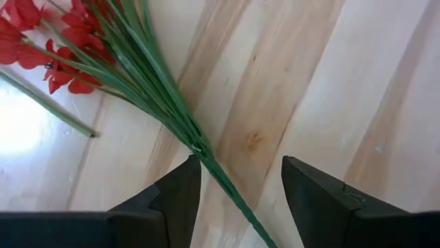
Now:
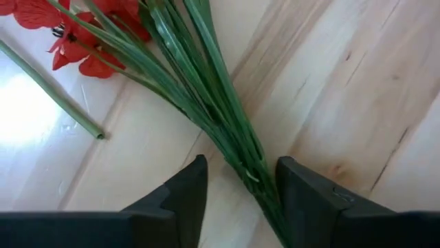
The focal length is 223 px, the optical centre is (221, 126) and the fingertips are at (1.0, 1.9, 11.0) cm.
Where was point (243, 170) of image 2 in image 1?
[190, 145]
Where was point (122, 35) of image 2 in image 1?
[94, 64]
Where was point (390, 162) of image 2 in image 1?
[288, 127]
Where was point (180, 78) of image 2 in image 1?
[141, 88]
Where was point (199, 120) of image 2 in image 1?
[157, 116]
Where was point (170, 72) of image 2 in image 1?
[133, 84]
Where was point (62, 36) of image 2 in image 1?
[51, 68]
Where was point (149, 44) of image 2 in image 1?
[116, 64]
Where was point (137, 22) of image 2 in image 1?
[104, 51]
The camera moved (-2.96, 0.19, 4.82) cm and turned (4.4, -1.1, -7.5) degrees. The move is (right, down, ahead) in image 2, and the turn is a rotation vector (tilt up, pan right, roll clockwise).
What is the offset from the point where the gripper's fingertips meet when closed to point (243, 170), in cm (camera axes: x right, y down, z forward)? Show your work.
Same point in image 1: (190, 145)
Lens distortion: small
Corrected for the turn = (190, 145) rotated by (-4.4, 1.1, 7.5) degrees = (191, 158)
Shift in x = 191 - 243 = -52 px
Pixels from centre = 191 - 221 = -30 px
Depth = (focal length * move right - pixels from centre * move ahead) / shift = (223 * (-2.96) - (-30) * 4.82) / (-52) = (-660.08 - (-144.6)) / (-52) = -515.48 / (-52) = 9.9 cm
Right of the camera = (x - centre x) * depth / focal length = (243 - 221) * 9.9 / 223 = 1.0 cm
Down from the camera = (y - centre y) * depth / focal length = (170 - 126) * 9.9 / 223 = 2.0 cm
Offset = (right, down, depth) - fingertips = (1.0, 2.0, 9.9) - (1.0, 1.9, 11.0) = (0.0, 0.1, -1.1) cm
Would the fingertips close on that exact spot? yes
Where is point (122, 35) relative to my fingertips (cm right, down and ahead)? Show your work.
Same point in image 1: (94, 64)
Lens distortion: small
Corrected for the turn = (94, 64) rotated by (-4.4, 1.1, 7.5) degrees = (110, 67)
Shift in y = 67 - 35 = 32 px
Pixels from centre = 67 - 126 = -59 px
Depth = (focal length * move down - pixels from centre * move ahead) / shift = (223 * 0.19 - (-59) * 4.82) / 32 = (42.37 - (-284.38)) / 32 = 326.75 / 32 = 10.2 cm
Right of the camera = (x - centre x) * depth / focal length = (122 - 221) * 10.2 / 223 = -4.5 cm
Down from the camera = (y - centre y) * depth / focal length = (35 - 126) * 10.2 / 223 = -4.2 cm
Offset = (right, down, depth) - fingertips = (-4.5, -4.2, 10.2) - (1.0, 1.9, 11.0) = (-5.5, -6.1, -0.8) cm
Would the fingertips close on that exact spot? no
